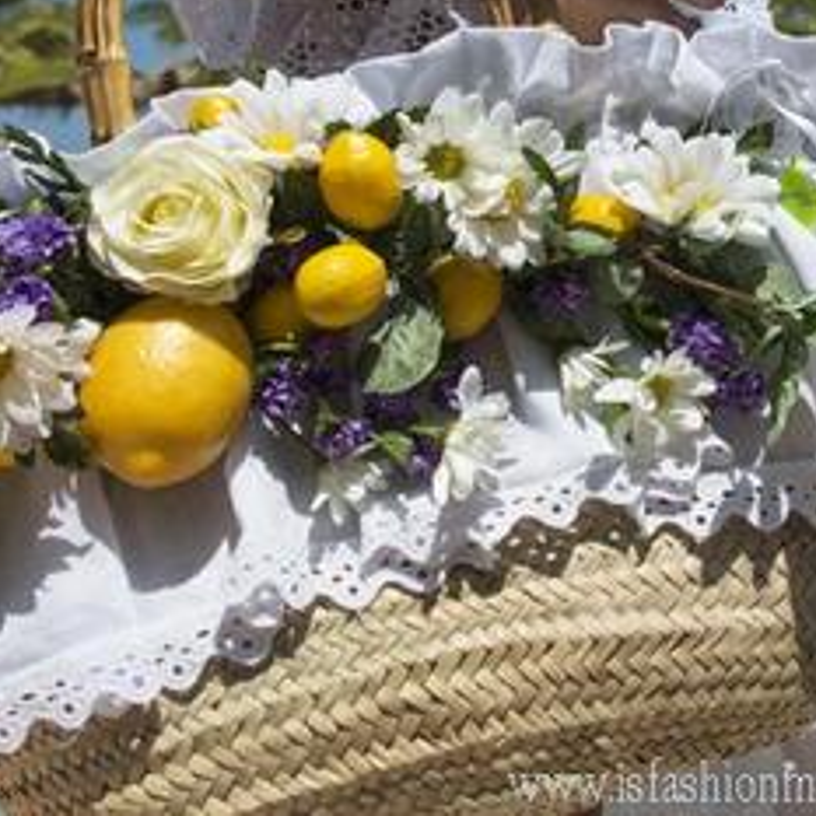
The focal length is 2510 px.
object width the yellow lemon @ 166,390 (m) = 0.07
